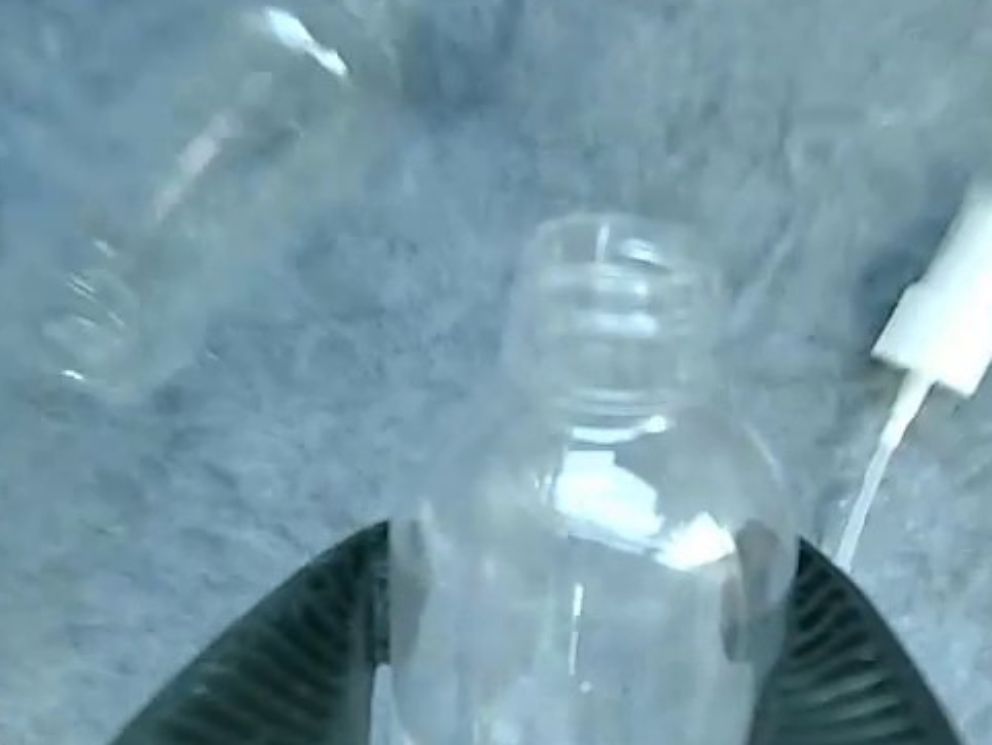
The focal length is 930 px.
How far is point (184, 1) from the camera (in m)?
0.215
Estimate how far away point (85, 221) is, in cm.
22.6
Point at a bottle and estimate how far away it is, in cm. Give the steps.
Position in the image: (252, 120)
Opposite edges: (140, 70), (295, 221)
Apparent size = √((295 - 140)² + (221 - 70)²) = 216 px
Real size ≈ 4.9 cm
Distance from the camera = focal length × real size / apparent size = 930 × 4.9 / 216 = 21.1 cm
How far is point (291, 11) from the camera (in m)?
0.213
